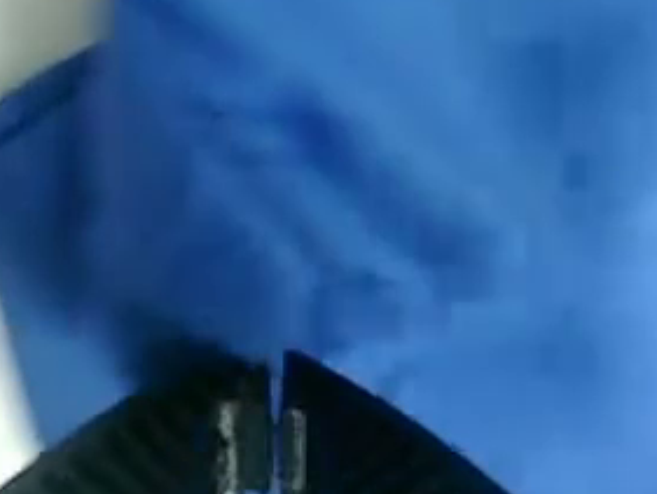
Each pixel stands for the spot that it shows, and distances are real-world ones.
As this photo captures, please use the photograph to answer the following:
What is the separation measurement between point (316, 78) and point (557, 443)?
0.06 m

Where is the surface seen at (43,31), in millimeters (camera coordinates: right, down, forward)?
(-31, -23, 114)

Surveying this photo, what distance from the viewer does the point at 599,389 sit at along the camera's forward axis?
0.13 meters

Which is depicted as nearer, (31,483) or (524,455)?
(31,483)

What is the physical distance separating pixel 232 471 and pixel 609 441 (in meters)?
0.05

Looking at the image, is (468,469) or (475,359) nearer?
(468,469)

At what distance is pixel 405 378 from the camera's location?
0.13 meters

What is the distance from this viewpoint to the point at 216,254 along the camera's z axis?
12.0 centimetres

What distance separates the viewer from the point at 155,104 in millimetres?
114

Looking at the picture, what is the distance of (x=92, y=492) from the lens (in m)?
0.10

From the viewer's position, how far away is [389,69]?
114 mm

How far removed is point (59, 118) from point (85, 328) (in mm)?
26

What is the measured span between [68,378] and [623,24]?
7.6 cm

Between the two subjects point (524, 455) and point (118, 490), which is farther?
point (524, 455)

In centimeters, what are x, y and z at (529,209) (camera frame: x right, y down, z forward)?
(2.3, -0.4, 12.1)

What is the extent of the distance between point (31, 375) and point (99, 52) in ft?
0.14

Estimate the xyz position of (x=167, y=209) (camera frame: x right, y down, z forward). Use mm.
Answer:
(-18, -4, 118)

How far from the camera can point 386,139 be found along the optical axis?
0.383ft

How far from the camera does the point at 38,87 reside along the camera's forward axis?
0.12 meters

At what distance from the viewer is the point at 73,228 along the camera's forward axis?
4.73 inches
